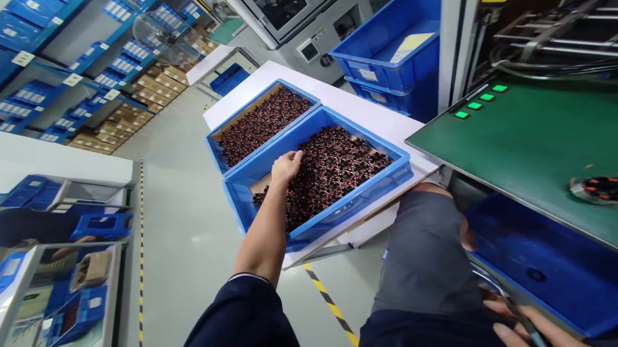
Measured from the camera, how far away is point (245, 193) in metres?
0.698

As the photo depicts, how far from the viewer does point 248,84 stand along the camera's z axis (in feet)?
4.188

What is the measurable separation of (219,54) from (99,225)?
3483 millimetres

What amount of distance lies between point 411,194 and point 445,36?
47.1cm

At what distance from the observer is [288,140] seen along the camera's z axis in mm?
629

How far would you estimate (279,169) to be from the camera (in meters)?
0.541

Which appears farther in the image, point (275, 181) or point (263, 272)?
point (275, 181)

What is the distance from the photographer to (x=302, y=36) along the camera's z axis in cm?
115.2

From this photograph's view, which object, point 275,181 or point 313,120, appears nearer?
point 275,181

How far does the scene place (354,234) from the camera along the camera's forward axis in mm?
1127

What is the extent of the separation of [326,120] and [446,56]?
35.2cm

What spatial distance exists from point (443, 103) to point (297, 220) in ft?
2.088

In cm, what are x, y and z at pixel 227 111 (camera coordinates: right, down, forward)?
(-55.7, -56.7, 128.9)

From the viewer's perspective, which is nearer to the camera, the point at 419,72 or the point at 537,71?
the point at 537,71

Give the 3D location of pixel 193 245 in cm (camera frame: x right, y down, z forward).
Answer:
(-110.1, 89.4, 200.0)

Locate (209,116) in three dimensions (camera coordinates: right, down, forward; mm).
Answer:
(-690, -527, 1317)

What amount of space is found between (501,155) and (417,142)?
0.161m

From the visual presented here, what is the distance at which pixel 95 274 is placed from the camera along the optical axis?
241.5 centimetres

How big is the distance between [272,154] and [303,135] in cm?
13.1

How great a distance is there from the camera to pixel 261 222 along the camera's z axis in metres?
0.455

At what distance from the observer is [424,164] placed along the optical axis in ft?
1.755
